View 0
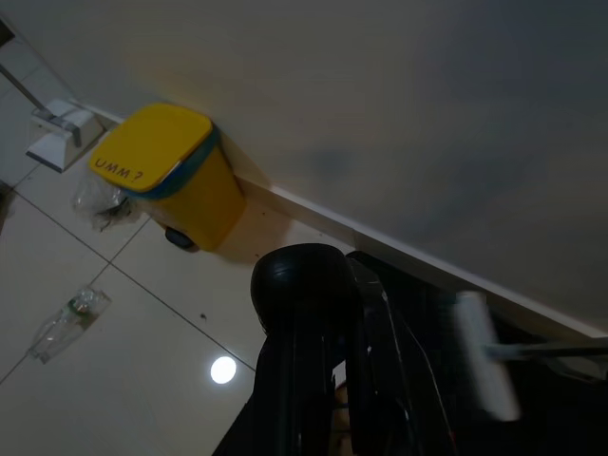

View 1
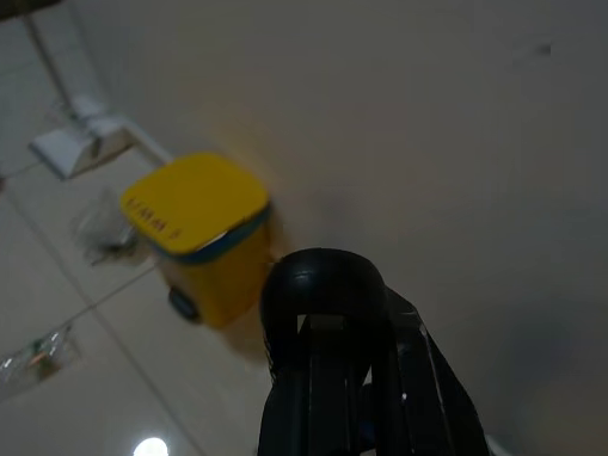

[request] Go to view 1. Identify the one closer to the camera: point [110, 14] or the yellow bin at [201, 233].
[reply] The yellow bin at [201, 233]
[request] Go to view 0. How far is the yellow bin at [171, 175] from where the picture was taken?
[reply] Roughly 27.9 in
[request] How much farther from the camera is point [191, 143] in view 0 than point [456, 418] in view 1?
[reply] 25.8 in
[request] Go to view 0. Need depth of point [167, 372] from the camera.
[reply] Roughly 31.6 in
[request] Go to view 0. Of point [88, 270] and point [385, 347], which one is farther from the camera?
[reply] Point [88, 270]
